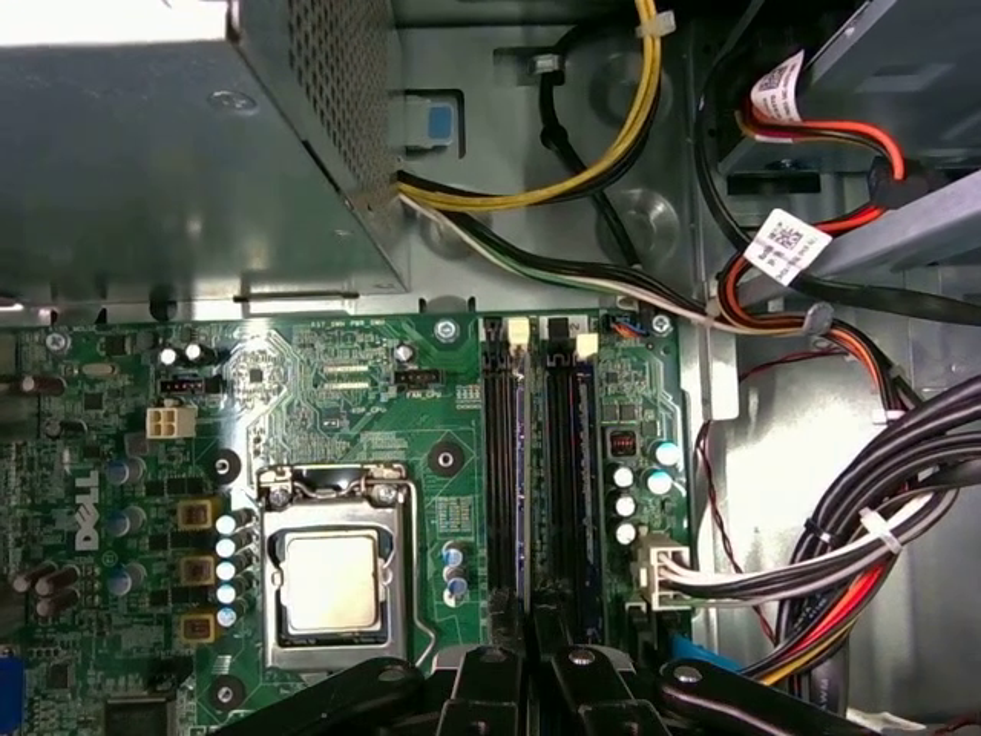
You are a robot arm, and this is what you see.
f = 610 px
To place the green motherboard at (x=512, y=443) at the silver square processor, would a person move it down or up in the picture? Down.
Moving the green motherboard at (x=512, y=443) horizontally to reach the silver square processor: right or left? Left.
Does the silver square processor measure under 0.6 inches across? No.
